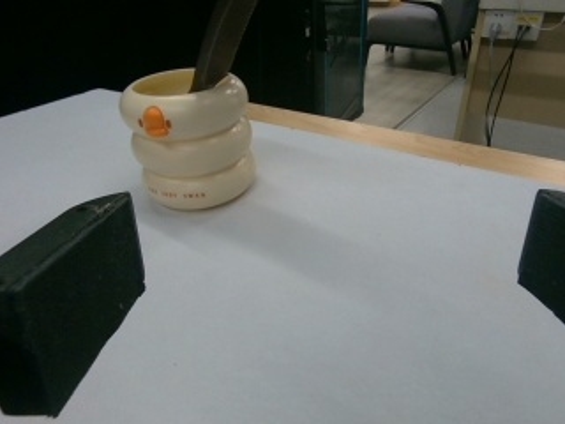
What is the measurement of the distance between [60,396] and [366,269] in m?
0.22

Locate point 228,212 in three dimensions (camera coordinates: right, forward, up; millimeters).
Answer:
(-46, 334, -1)

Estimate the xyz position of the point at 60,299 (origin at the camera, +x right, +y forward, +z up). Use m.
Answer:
(-0.036, 0.065, -0.014)

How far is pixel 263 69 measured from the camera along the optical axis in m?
1.47

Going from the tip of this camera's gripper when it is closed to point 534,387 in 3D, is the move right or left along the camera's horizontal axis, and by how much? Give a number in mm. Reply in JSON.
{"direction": "right", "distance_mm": 110}

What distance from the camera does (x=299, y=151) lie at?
42.6cm

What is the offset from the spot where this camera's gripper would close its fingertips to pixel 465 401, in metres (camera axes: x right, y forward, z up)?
(0.074, 0.069, -0.086)

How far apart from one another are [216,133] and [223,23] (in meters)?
0.08

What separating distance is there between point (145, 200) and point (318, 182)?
0.16 m

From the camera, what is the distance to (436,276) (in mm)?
252

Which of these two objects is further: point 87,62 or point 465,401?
point 87,62

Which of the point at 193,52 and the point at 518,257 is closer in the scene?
the point at 518,257

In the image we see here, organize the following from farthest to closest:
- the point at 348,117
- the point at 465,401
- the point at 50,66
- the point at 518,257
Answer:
the point at 348,117
the point at 50,66
the point at 518,257
the point at 465,401

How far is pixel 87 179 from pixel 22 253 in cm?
37.2

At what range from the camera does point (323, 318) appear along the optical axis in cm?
23.1

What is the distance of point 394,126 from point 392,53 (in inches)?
73.70

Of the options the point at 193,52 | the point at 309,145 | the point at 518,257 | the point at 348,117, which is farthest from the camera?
the point at 348,117

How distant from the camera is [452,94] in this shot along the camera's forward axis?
8.632 feet

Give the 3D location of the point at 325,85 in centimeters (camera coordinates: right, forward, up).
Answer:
(19.3, 167.7, 55.5)

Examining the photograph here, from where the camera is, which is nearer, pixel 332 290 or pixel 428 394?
pixel 428 394

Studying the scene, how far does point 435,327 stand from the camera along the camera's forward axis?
218 mm

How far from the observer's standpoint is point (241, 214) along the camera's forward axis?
0.33 meters

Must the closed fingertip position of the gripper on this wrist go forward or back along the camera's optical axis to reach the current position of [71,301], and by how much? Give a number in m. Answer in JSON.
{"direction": "back", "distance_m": 0.045}

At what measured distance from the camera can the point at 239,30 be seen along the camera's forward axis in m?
0.28

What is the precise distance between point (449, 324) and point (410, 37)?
3254 mm

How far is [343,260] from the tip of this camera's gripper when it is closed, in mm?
165

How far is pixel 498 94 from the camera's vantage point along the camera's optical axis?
4.307 feet
